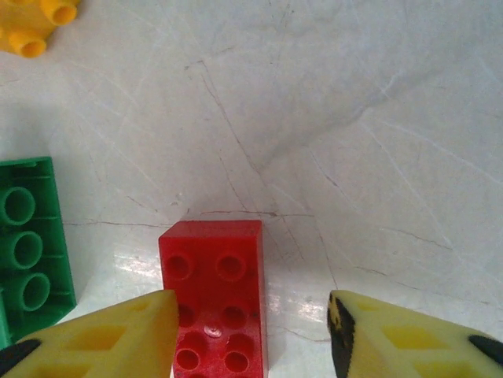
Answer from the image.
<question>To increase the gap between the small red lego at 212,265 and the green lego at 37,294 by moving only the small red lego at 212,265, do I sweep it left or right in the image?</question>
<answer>right</answer>
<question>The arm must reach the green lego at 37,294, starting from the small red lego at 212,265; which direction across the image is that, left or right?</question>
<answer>left</answer>
